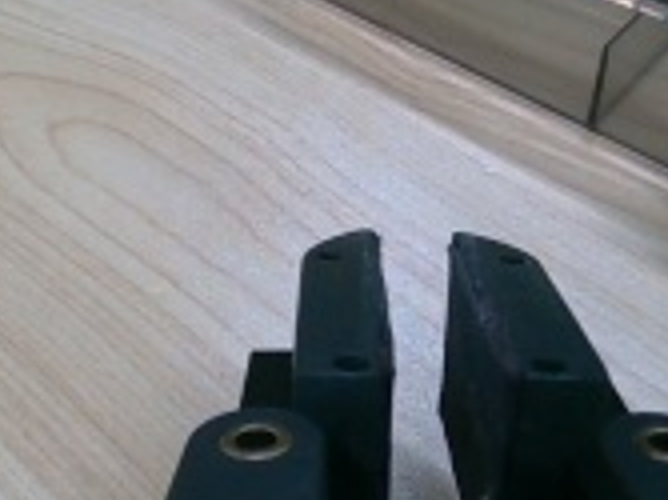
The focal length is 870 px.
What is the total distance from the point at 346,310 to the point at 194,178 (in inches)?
2.90

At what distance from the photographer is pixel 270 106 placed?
163mm

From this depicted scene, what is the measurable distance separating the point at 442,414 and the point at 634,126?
62 millimetres

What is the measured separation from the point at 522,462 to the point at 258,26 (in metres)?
0.124

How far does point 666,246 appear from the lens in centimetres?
13.6

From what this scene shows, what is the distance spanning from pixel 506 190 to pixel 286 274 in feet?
0.130

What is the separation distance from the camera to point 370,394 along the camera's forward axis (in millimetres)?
76

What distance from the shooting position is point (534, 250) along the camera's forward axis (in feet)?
0.451

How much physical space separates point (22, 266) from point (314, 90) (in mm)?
61

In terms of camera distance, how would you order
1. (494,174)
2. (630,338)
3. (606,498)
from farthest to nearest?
(494,174) → (630,338) → (606,498)

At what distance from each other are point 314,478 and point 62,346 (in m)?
0.078

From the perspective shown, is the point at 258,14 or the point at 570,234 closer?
the point at 570,234

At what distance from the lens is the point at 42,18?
0.608 feet

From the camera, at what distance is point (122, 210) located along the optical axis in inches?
5.89

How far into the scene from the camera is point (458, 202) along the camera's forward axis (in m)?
0.145

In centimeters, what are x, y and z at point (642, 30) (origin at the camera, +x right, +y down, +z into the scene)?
(4.6, -3.3, 13.1)

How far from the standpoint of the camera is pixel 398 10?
16.7 cm

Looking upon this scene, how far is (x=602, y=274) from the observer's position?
133 mm

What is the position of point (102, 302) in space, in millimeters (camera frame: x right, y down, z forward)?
(-37, 8, 138)

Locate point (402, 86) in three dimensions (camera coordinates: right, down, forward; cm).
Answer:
(1.3, -3.1, 16.3)

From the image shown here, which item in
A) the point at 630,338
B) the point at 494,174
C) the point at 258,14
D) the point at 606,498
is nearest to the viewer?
the point at 606,498

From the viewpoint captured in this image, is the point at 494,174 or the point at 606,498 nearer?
the point at 606,498

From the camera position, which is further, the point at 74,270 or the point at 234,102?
the point at 234,102
